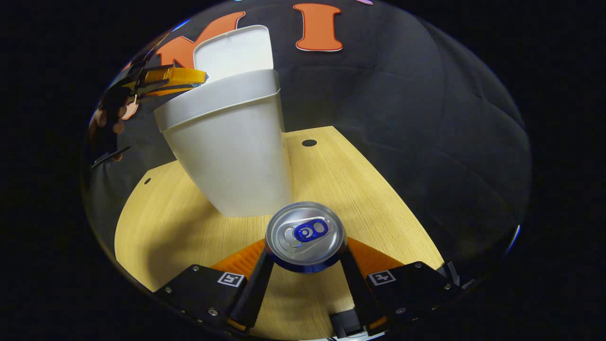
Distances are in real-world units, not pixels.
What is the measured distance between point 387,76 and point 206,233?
0.801 meters

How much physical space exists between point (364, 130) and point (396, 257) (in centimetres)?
58.1

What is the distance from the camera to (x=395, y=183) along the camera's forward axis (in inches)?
25.90

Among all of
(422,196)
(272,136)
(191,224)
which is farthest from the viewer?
(422,196)

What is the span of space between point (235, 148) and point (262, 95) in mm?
84

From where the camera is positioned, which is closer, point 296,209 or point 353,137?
point 296,209

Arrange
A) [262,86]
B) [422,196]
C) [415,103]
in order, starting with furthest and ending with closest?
[422,196]
[415,103]
[262,86]

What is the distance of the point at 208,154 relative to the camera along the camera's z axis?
0.182 meters

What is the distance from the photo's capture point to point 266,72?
135 millimetres

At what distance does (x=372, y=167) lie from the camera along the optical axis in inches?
15.27

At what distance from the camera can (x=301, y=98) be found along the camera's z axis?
0.501 metres

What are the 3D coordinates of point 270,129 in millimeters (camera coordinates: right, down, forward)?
(-44, -67, 187)

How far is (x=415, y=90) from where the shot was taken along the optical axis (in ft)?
1.208

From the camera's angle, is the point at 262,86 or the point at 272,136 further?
the point at 272,136

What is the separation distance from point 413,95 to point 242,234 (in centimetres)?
72.5

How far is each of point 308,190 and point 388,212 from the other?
18.4cm

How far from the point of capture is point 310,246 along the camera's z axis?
10.2 centimetres

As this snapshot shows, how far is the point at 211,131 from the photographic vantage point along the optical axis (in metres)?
0.160

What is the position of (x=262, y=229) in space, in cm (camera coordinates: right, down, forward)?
(-8.2, 12.1, 27.6)

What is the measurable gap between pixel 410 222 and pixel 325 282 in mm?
206

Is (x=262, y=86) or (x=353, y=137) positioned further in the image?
(x=353, y=137)

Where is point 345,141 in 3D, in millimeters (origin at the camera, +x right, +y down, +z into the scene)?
(148, -133, 516)

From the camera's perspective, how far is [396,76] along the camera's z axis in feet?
1.256
